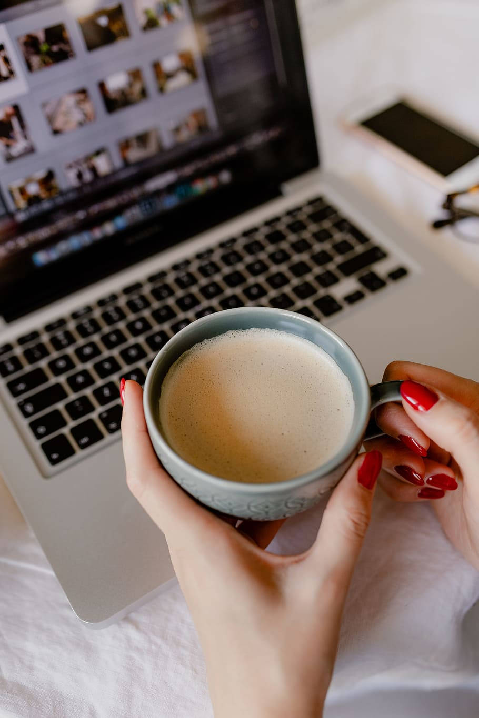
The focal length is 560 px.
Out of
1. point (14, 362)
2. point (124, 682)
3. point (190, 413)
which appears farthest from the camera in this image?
point (14, 362)

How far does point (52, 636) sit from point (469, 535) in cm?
36

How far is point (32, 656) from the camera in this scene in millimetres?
469

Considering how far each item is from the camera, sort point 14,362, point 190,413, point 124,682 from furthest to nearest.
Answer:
1. point 14,362
2. point 124,682
3. point 190,413

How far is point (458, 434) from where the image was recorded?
0.38m

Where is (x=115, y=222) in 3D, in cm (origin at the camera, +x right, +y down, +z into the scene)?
(-14, -16, 65)

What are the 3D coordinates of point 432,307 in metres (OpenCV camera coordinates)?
(0.21, -0.06, 0.61)

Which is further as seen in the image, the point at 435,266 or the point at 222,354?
the point at 435,266

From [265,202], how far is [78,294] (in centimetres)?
26

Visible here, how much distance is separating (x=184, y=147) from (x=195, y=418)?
0.40m

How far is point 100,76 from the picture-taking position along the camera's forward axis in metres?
0.58

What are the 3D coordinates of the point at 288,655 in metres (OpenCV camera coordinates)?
(0.03, 0.18, 0.35)

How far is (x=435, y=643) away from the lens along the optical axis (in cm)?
46

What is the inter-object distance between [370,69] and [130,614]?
0.89m

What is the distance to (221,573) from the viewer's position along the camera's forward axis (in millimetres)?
355

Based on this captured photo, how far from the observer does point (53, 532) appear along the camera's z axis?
1.60ft

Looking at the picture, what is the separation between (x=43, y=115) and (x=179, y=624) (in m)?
0.50

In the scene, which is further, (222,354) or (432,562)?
(432,562)

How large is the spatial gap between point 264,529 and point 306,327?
17 cm

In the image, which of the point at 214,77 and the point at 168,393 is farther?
the point at 214,77

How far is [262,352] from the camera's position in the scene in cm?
40

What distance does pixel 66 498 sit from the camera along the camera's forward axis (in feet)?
1.66

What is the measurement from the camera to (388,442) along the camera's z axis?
1.52ft
